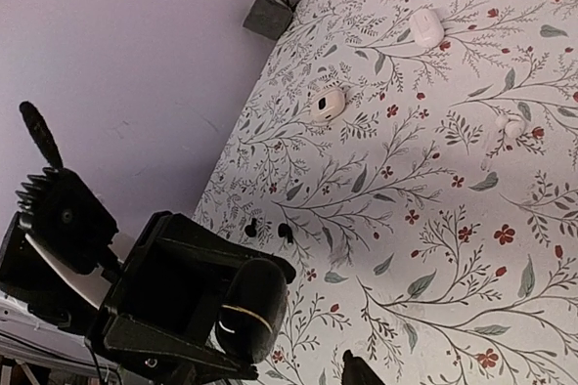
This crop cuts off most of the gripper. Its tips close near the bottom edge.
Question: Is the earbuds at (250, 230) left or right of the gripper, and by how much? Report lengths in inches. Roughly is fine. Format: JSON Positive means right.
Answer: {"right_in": -1}

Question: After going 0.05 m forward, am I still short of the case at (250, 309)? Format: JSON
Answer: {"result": false}

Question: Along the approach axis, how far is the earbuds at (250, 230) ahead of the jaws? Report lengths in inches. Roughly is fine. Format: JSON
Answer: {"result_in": 14}

